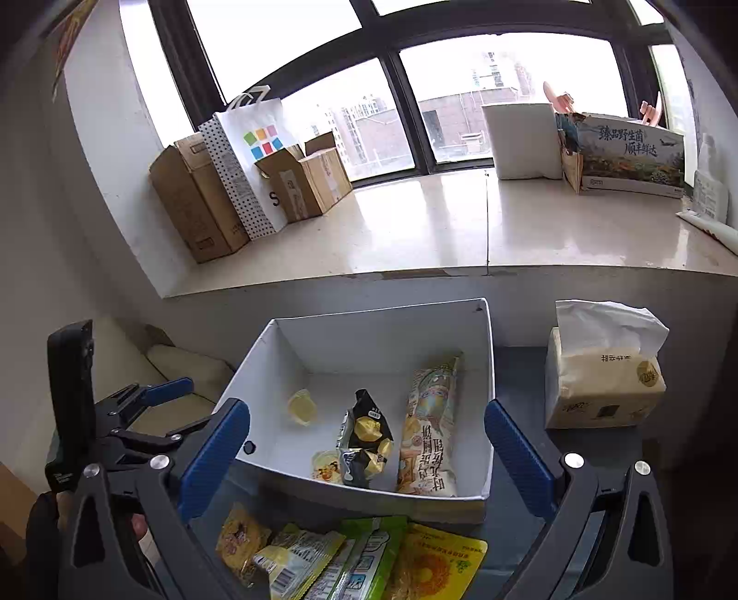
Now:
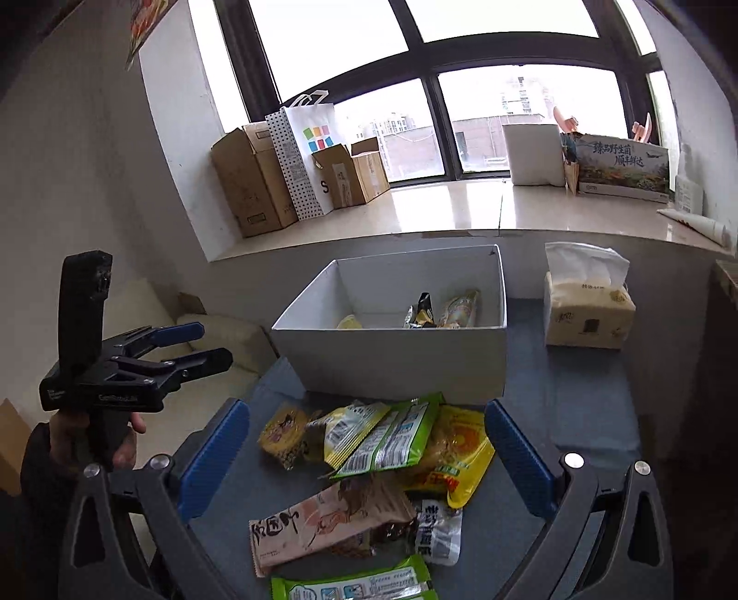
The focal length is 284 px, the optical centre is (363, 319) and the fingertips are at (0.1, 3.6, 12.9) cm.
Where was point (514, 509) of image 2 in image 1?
out of view
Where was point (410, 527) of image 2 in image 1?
out of view
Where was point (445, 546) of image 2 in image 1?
out of view
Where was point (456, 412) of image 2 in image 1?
[425, 532]
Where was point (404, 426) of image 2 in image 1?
[356, 577]
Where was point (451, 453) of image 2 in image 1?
[413, 598]
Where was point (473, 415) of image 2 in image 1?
[446, 539]
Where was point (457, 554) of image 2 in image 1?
out of view
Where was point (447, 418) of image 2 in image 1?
[413, 540]
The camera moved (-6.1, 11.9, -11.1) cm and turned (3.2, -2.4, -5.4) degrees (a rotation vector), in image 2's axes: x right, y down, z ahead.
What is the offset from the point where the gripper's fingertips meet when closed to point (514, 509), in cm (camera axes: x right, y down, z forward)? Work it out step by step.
Match in image 1: out of view, so can't triangulate
Depth by eye ≈ 19.7 cm
Right of the camera ≈ 14.4 cm
Down from the camera ≈ 18.1 cm
From the fingertips = (right, down, depth) - fingertips = (14.4, 18.1, 19.7) - (0.1, 3.6, 12.9) = (14.3, 14.5, 6.8) cm
Between the fingers? no
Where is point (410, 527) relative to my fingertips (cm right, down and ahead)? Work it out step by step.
Match in image 1: out of view, so can't triangulate
Depth by eye ≈ 20.5 cm
Right of the camera ≈ 4.2 cm
Down from the camera ≈ 18.9 cm
From the fingertips = (right, down, depth) - fingertips = (4.2, 18.9, 20.5) - (0.1, 3.6, 12.9) = (4.1, 15.3, 7.6) cm
Between the fingers? no
